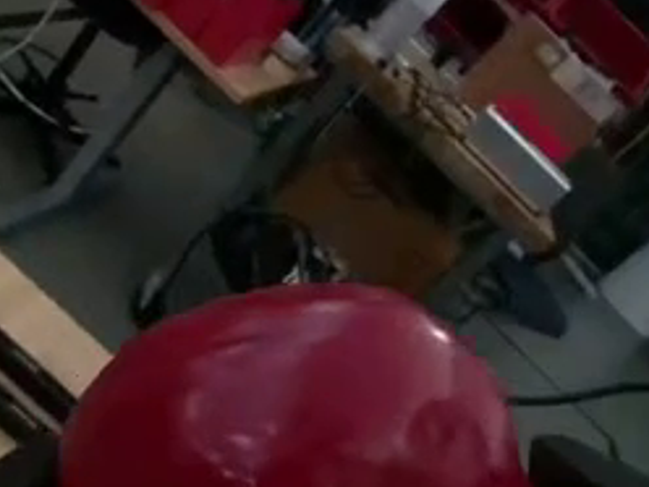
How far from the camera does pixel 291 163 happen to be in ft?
9.372

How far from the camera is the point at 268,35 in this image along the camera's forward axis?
234.7cm

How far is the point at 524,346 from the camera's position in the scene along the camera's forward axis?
14.195 ft

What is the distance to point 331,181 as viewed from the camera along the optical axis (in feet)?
9.624

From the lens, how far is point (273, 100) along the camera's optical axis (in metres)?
2.344

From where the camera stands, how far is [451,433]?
86mm

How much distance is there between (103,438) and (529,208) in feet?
8.396

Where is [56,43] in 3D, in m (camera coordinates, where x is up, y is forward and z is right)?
(0.771, 3.271, -1.043)

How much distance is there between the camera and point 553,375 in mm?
4309

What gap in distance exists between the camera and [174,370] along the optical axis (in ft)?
0.283

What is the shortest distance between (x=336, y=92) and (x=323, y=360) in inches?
103.21

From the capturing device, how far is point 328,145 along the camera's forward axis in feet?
9.530

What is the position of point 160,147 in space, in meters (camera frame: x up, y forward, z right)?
(0.390, 3.512, -0.684)

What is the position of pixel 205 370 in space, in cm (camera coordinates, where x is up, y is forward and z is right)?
(-1.3, 8.5, -1.2)
